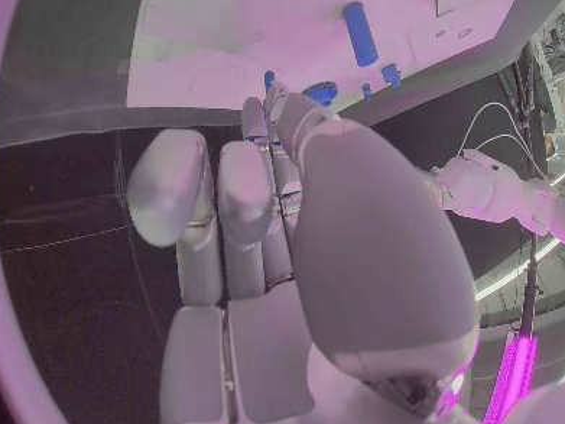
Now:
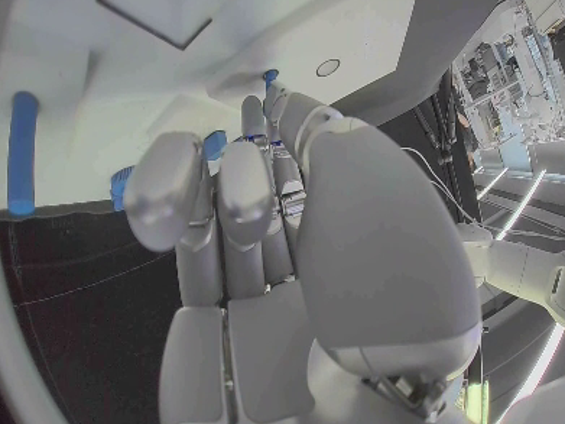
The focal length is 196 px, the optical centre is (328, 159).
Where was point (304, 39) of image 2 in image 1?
[460, 18]
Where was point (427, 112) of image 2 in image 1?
[508, 77]
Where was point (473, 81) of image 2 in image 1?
[554, 55]
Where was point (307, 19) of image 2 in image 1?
[465, 9]
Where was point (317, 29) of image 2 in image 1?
[466, 13]
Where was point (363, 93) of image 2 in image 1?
[469, 52]
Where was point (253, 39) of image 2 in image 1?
[443, 15]
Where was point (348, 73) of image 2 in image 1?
[468, 37]
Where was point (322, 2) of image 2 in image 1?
[474, 2]
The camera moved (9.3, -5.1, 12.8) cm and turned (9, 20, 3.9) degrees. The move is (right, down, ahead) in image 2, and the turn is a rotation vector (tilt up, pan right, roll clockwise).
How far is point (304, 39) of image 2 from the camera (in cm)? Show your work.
Match in image 1: (460, 18)
Lens distortion: too large to triangulate
Depth ≈ 11.8 cm
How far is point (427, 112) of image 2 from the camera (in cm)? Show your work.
Match in image 1: (508, 77)
Lens distortion: too large to triangulate
Depth ≈ 67.0 cm
